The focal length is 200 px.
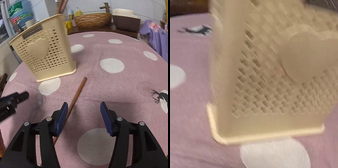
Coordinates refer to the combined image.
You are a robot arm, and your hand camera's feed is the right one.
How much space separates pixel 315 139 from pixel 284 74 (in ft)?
0.335

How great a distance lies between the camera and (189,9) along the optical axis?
66.5 cm

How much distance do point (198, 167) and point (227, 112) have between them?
0.055m

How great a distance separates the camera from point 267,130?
19.1 centimetres

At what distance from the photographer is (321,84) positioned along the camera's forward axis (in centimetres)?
17.0

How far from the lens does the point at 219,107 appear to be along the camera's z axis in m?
0.161

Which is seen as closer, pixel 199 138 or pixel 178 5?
pixel 199 138

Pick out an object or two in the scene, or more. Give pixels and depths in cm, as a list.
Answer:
- cream perforated utensil holder (285,59): 14.1 cm

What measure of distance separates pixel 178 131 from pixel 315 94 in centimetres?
13.8

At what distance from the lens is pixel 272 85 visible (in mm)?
157

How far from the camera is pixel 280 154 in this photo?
0.603 feet

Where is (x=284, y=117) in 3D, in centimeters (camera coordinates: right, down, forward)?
(2.9, 3.2, 18.6)

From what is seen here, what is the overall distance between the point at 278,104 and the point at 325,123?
0.326 feet

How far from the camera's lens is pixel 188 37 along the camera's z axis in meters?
0.385

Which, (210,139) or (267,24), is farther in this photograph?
(210,139)

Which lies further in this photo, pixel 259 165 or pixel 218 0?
pixel 259 165

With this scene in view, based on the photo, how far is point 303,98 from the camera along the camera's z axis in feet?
0.577

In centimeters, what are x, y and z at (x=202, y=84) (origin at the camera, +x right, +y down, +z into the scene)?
(-6.8, -0.1, 25.8)
